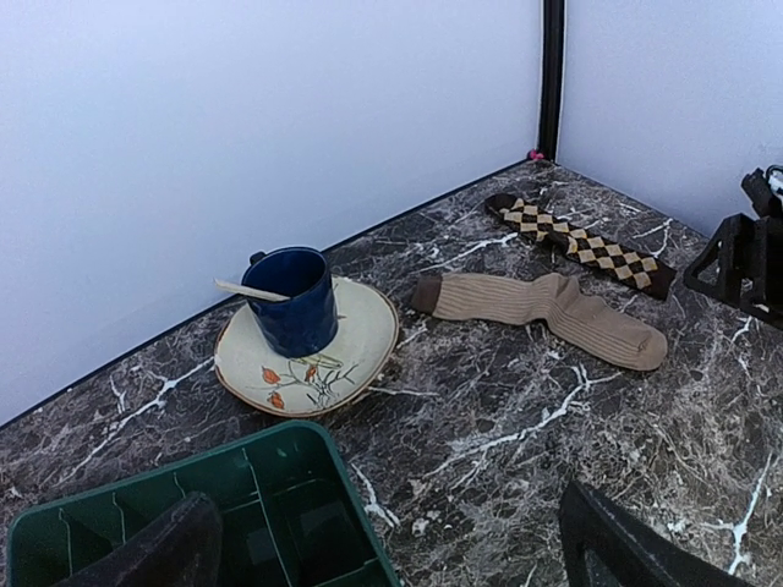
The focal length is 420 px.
Given the plate @ <308, 385> and the green tray @ <278, 483>, the object more distant from the gripper's fingertips is the plate.
With the blue cup and the tan sock compared, the object at the greater distance from the fingertips is the tan sock.
